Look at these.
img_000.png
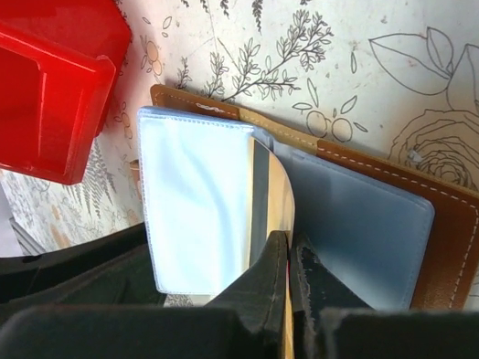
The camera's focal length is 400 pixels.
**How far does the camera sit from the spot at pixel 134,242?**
about 23.2 centimetres

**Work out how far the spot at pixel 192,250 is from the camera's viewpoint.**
about 19.7 centimetres

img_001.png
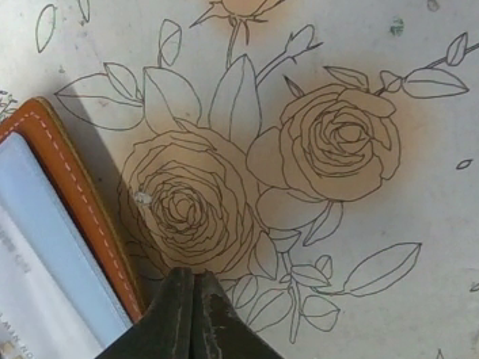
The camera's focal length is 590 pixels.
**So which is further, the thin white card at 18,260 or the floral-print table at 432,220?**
the thin white card

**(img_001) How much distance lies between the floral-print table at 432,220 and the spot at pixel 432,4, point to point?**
about 4.4 centimetres

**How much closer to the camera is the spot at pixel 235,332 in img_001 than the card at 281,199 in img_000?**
5.3 centimetres

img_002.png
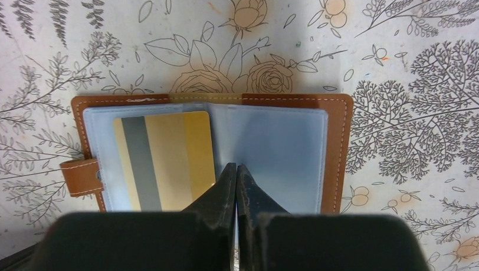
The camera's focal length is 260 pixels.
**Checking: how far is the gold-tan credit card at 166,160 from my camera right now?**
about 14.8 centimetres

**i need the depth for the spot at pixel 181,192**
about 15.4 centimetres

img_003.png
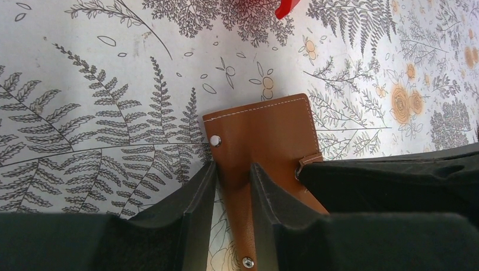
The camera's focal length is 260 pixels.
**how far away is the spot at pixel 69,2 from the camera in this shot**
about 11.9 centimetres

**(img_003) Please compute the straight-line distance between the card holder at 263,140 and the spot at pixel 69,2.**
about 12.2 centimetres

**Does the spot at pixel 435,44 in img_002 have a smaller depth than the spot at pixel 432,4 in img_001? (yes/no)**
no

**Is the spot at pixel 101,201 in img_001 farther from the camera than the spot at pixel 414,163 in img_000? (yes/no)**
yes

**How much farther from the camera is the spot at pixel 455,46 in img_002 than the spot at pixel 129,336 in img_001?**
4.2 centimetres

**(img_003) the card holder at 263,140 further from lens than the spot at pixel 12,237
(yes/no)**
yes

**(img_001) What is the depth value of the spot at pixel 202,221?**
about 14.6 centimetres

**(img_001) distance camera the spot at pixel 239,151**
about 13.8 centimetres

